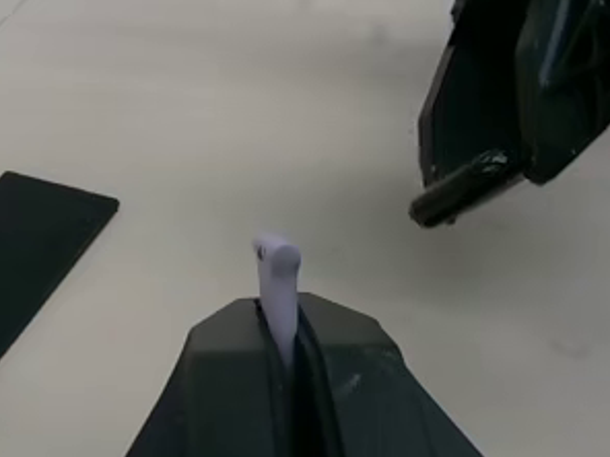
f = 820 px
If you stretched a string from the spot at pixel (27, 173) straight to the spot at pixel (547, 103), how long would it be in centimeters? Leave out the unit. 22.5
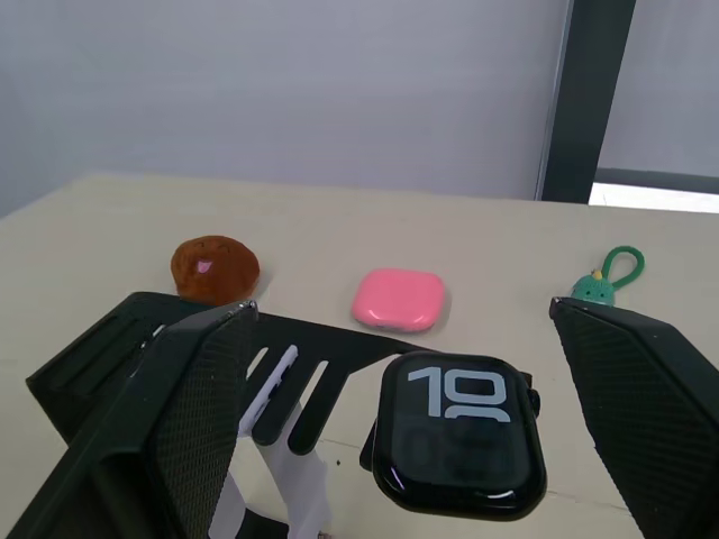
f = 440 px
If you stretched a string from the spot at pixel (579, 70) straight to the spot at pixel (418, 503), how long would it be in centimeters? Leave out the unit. 71.1
